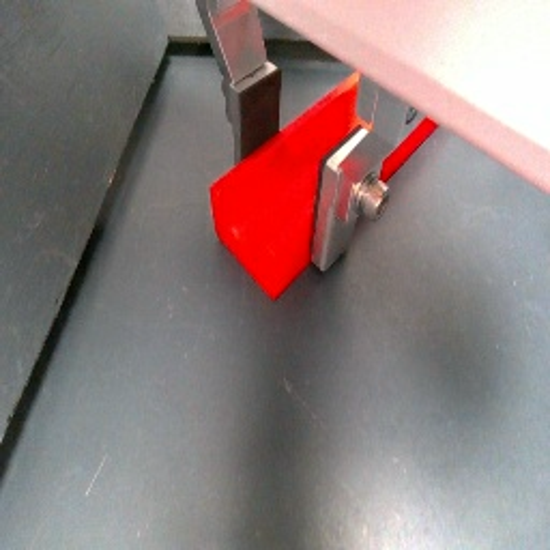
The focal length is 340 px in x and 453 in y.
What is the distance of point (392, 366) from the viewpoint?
0.122 meters

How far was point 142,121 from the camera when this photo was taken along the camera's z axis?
19.3cm

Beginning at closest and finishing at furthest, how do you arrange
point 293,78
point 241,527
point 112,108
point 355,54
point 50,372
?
point 355,54 < point 241,527 < point 50,372 < point 112,108 < point 293,78

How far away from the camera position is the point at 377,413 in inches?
4.50

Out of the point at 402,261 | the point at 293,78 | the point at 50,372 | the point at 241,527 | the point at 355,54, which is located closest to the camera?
the point at 355,54

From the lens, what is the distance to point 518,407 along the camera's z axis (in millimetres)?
114

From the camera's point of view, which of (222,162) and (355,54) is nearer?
(355,54)

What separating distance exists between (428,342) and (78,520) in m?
0.126

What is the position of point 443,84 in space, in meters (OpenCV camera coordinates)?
(0.032, -0.027, 0.061)

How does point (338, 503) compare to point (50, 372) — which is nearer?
point (338, 503)

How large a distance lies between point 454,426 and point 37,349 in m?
0.145

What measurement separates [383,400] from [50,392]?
0.117 metres

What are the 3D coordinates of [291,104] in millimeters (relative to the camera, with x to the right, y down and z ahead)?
(14, -77, 200)

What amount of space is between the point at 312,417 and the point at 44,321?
0.326 feet

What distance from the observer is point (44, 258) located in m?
0.126

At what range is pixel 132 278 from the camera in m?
0.142

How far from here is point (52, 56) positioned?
15.1cm

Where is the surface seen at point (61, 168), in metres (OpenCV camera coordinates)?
(-0.087, -0.034, 0.141)

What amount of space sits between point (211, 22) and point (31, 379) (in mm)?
119

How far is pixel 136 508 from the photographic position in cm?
10.1

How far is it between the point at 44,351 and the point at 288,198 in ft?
0.351

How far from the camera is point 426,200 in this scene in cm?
16.2

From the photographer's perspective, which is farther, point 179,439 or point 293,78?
point 293,78
